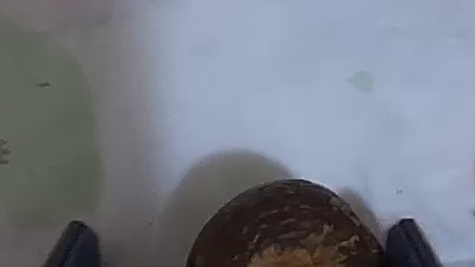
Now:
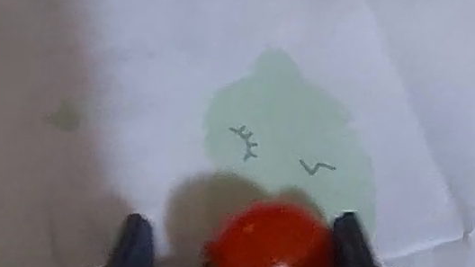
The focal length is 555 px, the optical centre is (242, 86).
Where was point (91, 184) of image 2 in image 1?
[395, 142]
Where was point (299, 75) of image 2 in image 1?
out of view
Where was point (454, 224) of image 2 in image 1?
out of view
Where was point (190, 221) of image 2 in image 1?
out of view
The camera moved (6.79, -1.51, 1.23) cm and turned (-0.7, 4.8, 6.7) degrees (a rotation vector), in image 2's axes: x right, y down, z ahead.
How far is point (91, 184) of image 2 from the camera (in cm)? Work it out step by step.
Same point in image 1: (395, 142)
Lens distortion: too large to triangulate
Depth by eye ≈ 13.3 cm
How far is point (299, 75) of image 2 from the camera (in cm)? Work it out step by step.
Same point in image 1: out of view, so can't triangulate
Depth by eye ≈ 15.6 cm
